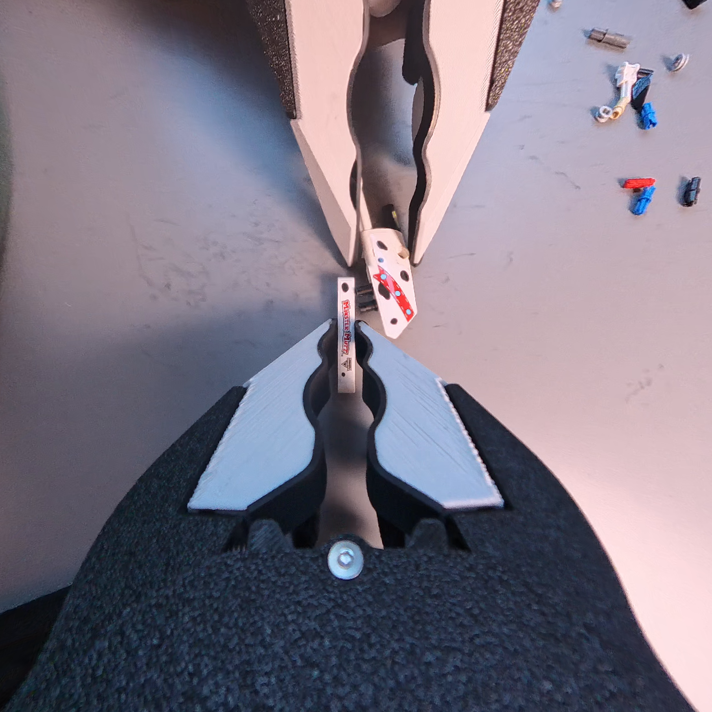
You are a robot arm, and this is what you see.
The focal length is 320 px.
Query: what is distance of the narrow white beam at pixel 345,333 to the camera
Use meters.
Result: 0.149 meters
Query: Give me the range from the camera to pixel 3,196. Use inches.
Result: 6.2 inches
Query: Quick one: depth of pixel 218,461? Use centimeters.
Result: 7.2 centimeters
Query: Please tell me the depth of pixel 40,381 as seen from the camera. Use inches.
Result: 5.7 inches
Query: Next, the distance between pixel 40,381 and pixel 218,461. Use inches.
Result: 5.5 inches
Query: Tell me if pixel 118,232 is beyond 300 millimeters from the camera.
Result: no
